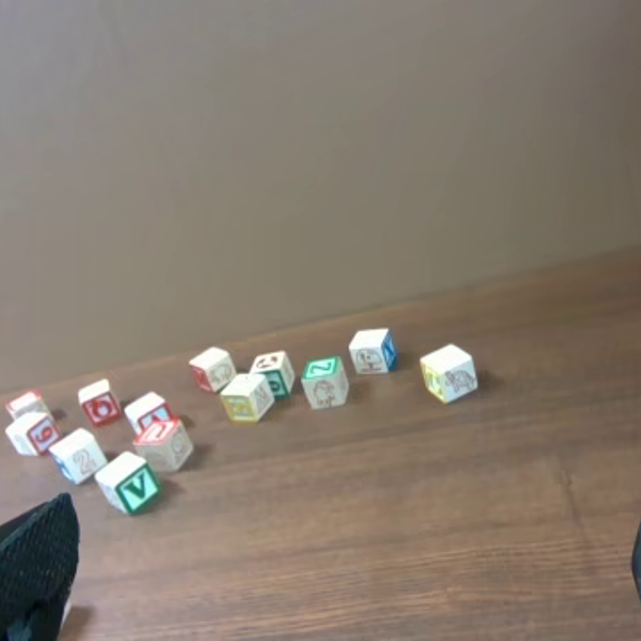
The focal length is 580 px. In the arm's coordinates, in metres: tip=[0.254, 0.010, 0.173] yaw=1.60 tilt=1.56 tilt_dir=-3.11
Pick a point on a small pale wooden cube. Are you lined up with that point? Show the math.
Small pale wooden cube: pixel (79, 454)
Going straight down, the gripper lands: below the picture
Gap right in the picture: about -0.282 m
Gap up in the picture: about 0.307 m
Picture right, in the arm's axes = (cos(yaw), sin(yaw)) = (cos(1.60), sin(1.60)) = (-0.029, 1.000)
Picture up, in the arm's axes = (-sin(yaw), cos(yaw)) = (-1.000, -0.029)
Move = gap right * picture right + gap up * picture up = -0.282 * (-0.029, 1.000) + 0.307 * (-1.000, -0.029) = (-0.299, -0.291) m
Goal = tip + move = (0.254, 0.010) + (-0.299, -0.291) = (-0.045, -0.281) m
Length of the move = sqrt((-0.299)^2 + (-0.291)^2) = 0.417 m
Lined up (within 0.02 m)? 0.417 >= 0.02, so no
